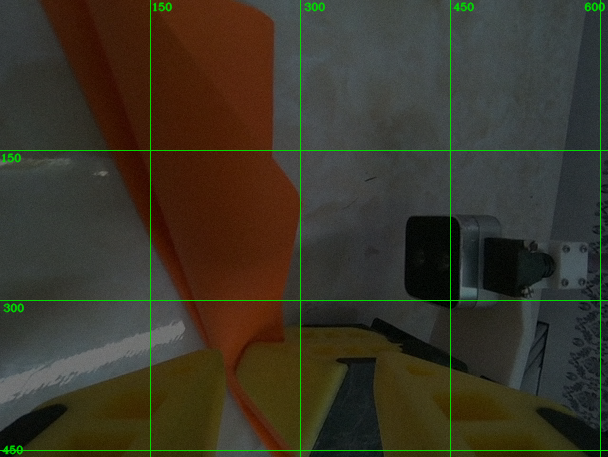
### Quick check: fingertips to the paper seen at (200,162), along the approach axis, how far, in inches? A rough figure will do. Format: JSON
{"result_in": 2}

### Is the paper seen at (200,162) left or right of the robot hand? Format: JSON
{"result": "left"}

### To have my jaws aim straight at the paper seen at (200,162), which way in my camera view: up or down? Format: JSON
{"result": "up"}

